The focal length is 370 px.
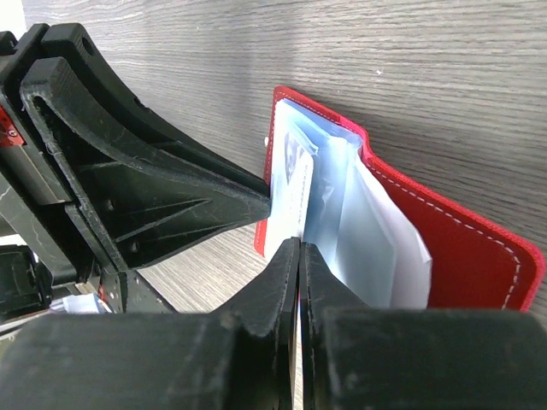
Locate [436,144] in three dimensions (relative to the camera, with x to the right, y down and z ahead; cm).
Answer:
(6.3, -2.3, 13.8)

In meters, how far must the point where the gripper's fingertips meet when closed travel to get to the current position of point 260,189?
0.063

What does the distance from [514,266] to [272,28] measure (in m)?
0.159

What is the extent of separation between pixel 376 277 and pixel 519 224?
0.177 ft

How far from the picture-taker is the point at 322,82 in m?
0.175

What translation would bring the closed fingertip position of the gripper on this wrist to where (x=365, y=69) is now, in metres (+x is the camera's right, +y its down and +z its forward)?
(0.030, -0.076, 0.007)

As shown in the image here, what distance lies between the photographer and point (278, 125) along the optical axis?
18.0cm

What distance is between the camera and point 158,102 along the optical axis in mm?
309

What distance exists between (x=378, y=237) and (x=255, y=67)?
13.4 centimetres

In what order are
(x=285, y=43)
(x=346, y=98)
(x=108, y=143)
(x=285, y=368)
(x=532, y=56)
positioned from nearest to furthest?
1. (x=285, y=368)
2. (x=532, y=56)
3. (x=108, y=143)
4. (x=346, y=98)
5. (x=285, y=43)

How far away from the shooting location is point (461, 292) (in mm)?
127

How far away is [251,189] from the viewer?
199 mm

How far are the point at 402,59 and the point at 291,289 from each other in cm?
10.5

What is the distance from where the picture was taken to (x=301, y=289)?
0.315 feet

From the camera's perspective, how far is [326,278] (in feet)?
0.325

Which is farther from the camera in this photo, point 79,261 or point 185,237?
point 185,237

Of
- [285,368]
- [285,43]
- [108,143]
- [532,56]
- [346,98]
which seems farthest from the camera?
[285,43]

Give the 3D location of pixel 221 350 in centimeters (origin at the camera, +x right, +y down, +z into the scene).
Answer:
(-0.4, 1.3, 3.3)

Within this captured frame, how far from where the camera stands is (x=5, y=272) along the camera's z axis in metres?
0.446

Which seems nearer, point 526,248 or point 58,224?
point 526,248

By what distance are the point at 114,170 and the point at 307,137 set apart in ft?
0.272

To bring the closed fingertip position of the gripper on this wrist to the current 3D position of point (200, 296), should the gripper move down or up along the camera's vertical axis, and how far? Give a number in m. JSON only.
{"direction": "down", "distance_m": 0.061}

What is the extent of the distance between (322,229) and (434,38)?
8.2cm

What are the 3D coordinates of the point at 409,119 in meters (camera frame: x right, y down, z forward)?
(0.055, -0.035, 0.145)

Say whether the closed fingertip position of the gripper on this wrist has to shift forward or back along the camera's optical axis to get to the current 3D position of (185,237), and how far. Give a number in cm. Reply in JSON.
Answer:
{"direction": "forward", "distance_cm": 4.9}

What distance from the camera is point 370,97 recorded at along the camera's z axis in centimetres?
15.7
